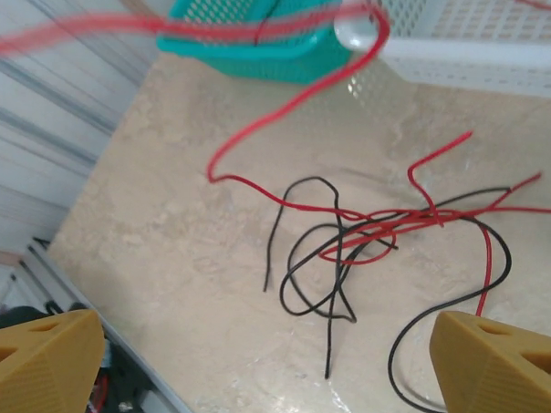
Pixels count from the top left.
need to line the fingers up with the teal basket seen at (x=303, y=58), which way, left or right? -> Right.
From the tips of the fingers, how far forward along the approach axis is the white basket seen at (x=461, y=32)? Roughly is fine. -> Close to 33 cm.
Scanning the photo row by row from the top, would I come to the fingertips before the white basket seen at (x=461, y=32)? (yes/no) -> No.
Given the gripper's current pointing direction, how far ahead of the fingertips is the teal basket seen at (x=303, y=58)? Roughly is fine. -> 31 cm ahead.
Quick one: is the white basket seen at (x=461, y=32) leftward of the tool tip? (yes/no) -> No.
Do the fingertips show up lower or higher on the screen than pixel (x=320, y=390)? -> In the picture, the fingertips appear higher than pixel (x=320, y=390).
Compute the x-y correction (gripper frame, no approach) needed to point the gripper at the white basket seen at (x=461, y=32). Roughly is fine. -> It's 20 cm right and 6 cm up in the gripper's frame.
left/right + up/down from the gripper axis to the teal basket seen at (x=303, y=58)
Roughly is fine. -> In the gripper frame, pointing the fingers straight at the teal basket seen at (x=303, y=58) calls for a shift of 4 cm right and 4 cm up.
